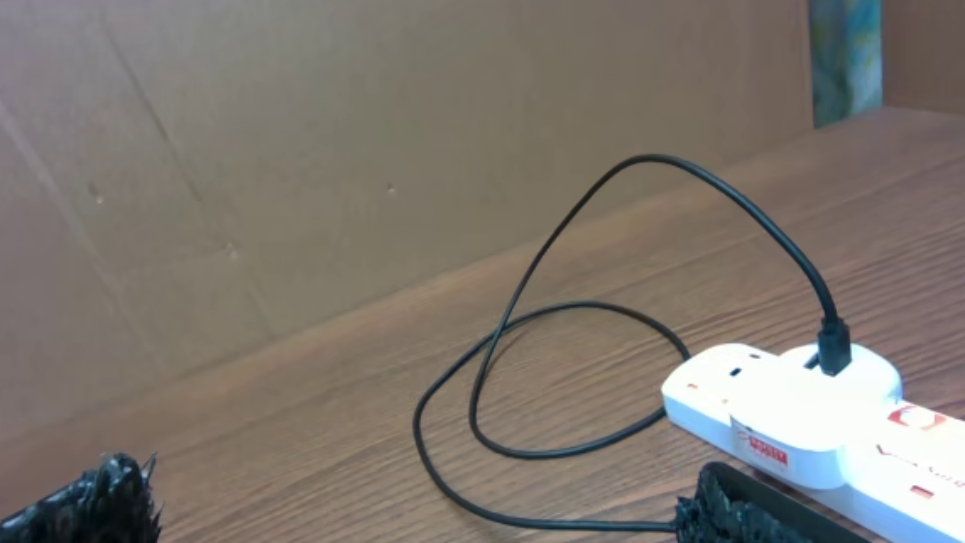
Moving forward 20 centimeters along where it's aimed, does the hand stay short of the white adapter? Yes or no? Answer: No
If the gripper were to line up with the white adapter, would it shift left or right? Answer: Right
